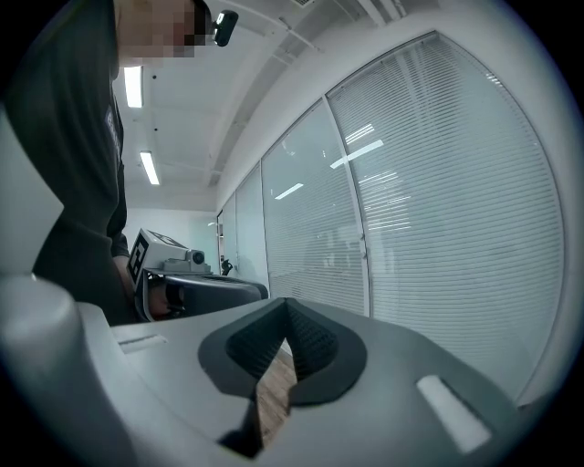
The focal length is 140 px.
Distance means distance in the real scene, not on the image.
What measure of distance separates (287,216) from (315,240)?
415 millimetres

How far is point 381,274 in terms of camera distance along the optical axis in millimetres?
692

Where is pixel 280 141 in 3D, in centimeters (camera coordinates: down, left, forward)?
(-103.9, 13.8, 144.5)

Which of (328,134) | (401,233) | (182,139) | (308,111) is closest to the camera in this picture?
(401,233)

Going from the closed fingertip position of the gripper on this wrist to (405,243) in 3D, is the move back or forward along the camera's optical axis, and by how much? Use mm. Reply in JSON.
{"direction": "forward", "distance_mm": 493}

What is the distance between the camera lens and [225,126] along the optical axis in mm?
2019

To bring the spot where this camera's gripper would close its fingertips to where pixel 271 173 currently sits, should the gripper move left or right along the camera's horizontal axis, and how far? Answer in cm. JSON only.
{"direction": "left", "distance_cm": 24.7}

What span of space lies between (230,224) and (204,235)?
983 millimetres

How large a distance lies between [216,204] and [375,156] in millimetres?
3663

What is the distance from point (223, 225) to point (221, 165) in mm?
1452

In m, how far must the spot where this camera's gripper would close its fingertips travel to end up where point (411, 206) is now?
0.80

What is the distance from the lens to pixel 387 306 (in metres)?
0.65

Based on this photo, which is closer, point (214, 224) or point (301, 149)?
point (301, 149)

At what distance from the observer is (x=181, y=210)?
2898 millimetres

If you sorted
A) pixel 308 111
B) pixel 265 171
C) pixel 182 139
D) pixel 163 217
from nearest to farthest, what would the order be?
pixel 308 111
pixel 265 171
pixel 182 139
pixel 163 217

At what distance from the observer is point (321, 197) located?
1050mm

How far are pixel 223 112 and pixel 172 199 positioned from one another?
247.6cm

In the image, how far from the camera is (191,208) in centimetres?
303.2

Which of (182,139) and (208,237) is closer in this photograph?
(182,139)

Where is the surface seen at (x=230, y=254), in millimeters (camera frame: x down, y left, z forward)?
(518, 1323, 2776)

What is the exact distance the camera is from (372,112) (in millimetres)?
668

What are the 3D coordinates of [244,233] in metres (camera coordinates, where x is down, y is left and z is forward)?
(0.038, 0.800, 2.212)

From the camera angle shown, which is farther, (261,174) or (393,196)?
(261,174)

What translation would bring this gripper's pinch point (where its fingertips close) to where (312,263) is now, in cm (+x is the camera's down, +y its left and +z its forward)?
(21.8, -17.5, 102.0)

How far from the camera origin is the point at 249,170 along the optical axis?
1.99 meters

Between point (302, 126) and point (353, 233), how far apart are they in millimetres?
1152

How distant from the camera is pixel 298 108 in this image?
118.4 centimetres
